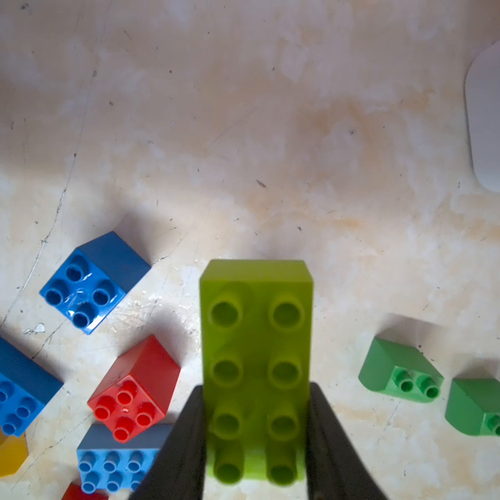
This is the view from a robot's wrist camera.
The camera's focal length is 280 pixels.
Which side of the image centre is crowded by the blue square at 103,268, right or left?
Left.

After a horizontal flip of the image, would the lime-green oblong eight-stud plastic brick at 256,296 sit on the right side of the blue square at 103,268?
No.

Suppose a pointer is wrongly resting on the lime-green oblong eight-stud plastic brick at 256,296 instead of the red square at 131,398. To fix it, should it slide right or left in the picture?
Left.

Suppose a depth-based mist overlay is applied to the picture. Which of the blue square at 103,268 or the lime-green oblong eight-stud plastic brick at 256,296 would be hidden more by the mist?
The blue square.

